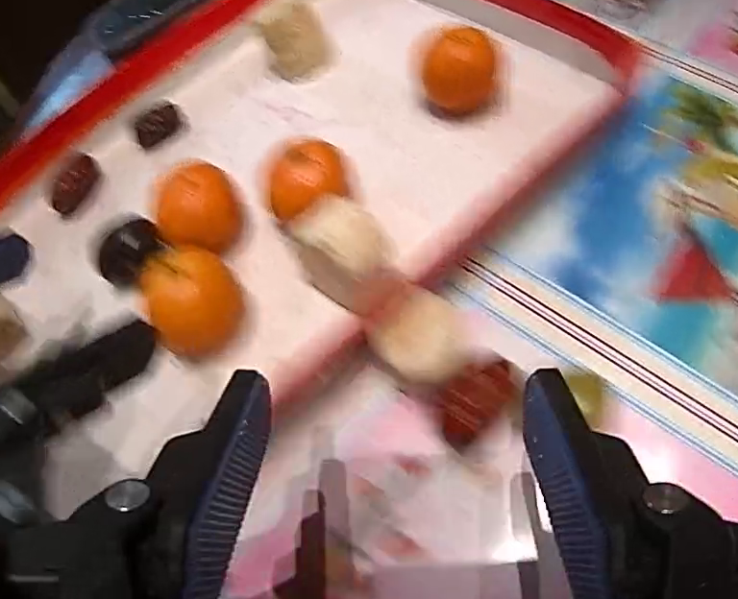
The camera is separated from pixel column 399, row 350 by 6.6 inches.
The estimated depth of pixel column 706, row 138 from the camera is 8.1 inches.
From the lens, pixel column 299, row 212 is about 8.1 inches away.
